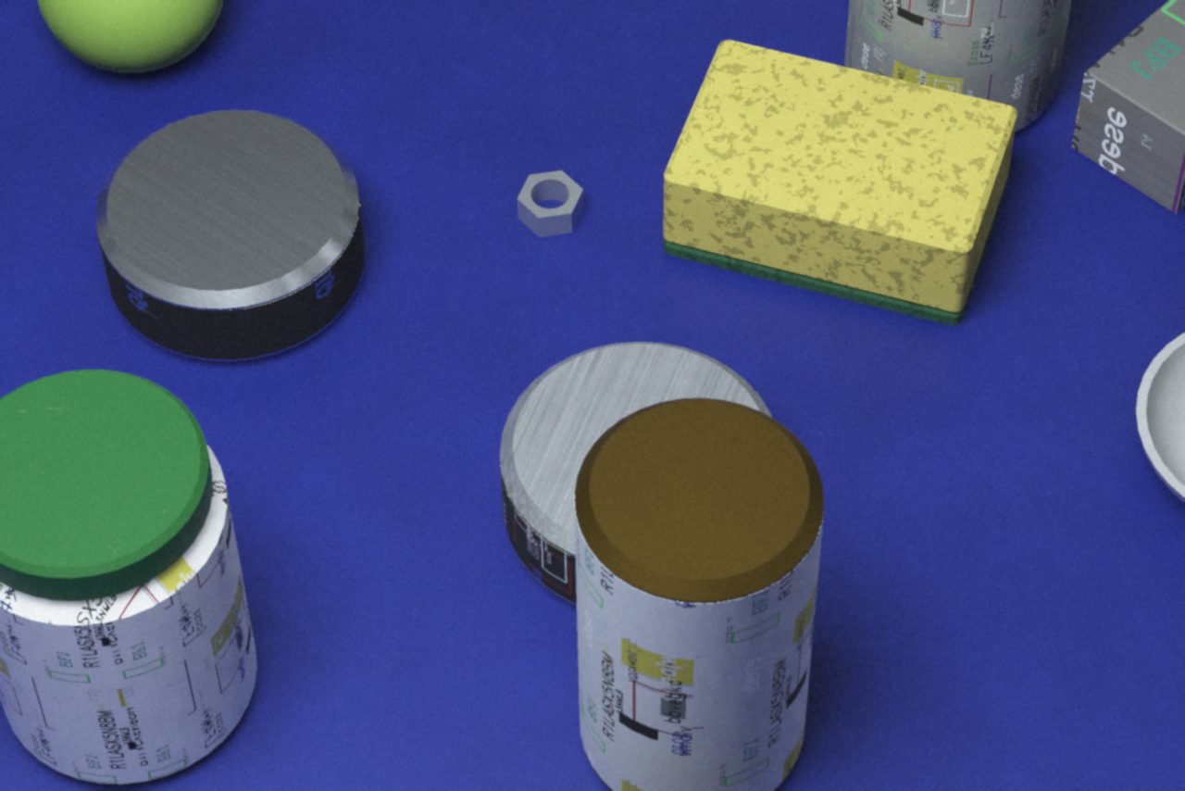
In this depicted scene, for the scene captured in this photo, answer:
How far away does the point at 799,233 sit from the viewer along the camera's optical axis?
96.9 centimetres

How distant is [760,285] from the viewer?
3.254ft

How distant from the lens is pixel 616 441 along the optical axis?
2.631 ft

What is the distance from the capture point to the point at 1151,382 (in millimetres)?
939

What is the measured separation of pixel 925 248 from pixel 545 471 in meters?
0.15

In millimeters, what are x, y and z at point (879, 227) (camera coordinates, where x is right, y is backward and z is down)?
(91, -956, -53)

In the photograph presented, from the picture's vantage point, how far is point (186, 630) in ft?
2.72

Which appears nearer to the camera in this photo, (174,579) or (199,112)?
(174,579)

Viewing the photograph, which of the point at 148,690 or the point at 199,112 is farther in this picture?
the point at 199,112

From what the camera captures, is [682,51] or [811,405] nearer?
[811,405]

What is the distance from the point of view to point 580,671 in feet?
2.79

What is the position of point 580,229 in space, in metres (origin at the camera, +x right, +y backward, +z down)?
(-0.004, -1.007, -0.056)

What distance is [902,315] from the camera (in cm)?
98.4

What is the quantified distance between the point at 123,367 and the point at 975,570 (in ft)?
0.92

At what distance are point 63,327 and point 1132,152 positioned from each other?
0.36 m

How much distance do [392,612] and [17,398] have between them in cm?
14.6

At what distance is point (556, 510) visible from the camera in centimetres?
89.5
